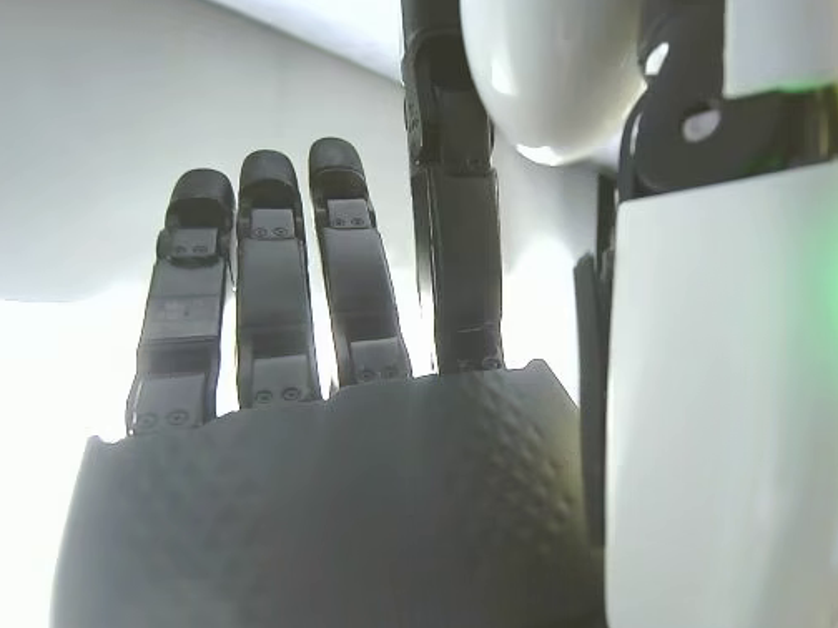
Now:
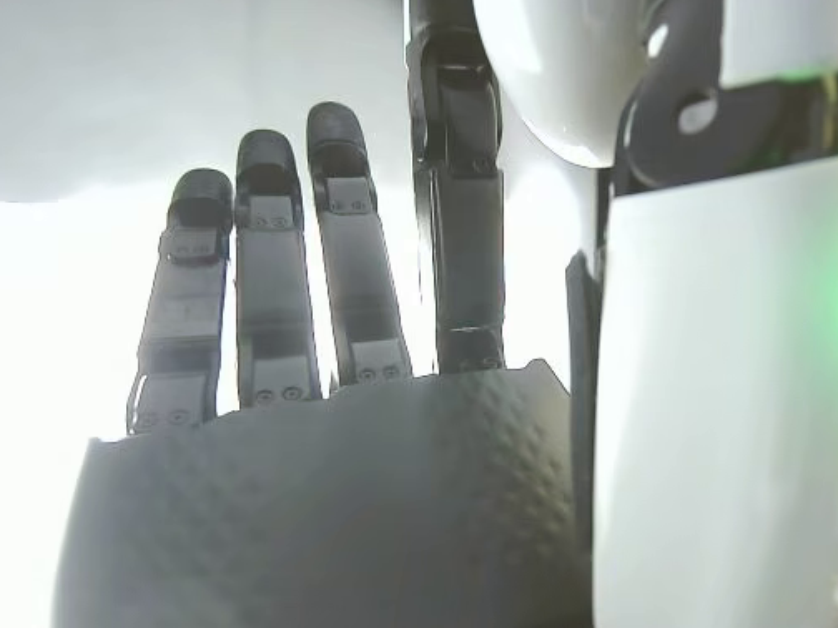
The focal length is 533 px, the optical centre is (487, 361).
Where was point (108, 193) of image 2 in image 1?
[126, 290]
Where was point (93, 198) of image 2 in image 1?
[112, 295]
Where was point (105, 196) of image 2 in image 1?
[123, 293]
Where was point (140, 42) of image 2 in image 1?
[164, 144]
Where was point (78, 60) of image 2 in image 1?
[104, 164]
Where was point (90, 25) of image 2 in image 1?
[117, 130]
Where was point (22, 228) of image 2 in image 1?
[41, 327]
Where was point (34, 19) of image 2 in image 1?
[63, 126]
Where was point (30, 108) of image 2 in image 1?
[55, 212]
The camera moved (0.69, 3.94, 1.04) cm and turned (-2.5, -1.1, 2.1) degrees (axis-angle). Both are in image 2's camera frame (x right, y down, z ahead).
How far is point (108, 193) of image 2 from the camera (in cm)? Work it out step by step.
Match in image 1: (126, 290)
Lens distortion: too large to triangulate
Depth ≈ 23.6 cm
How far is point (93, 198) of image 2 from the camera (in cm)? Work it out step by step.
Match in image 1: (112, 295)
Lens distortion: too large to triangulate
Depth ≈ 23.2 cm
